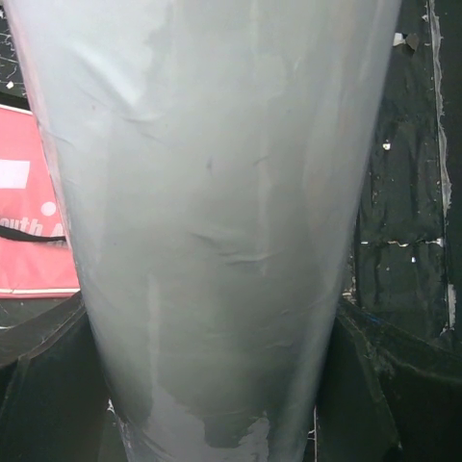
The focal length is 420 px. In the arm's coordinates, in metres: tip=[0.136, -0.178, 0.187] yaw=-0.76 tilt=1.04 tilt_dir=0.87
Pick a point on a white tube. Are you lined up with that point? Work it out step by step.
White tube: at (203, 100)
Spot straight below the gripper: (211, 284)
Offset right in the picture ≈ 0.012 m
Offset up in the picture ≈ 0.021 m
Picture right, in the arm's axes = (cos(yaw), sin(yaw)) = (cos(-0.76), sin(-0.76)) = (0.725, -0.689)
Picture up, in the arm's axes = (-sin(yaw), cos(yaw)) = (0.689, 0.725)
Move = offset right · picture right + offset up · picture up = 0.012 · (0.725, -0.689) + 0.021 · (0.689, 0.725) = (0.023, 0.007) m
New position = tip + move = (0.136, -0.178) + (0.023, 0.007) = (0.159, -0.171) m
Distance to move = √(0.023² + 0.007²) = 0.024 m
Lined up (within 0.02 m)? 0.024 ≥ 0.02, so no
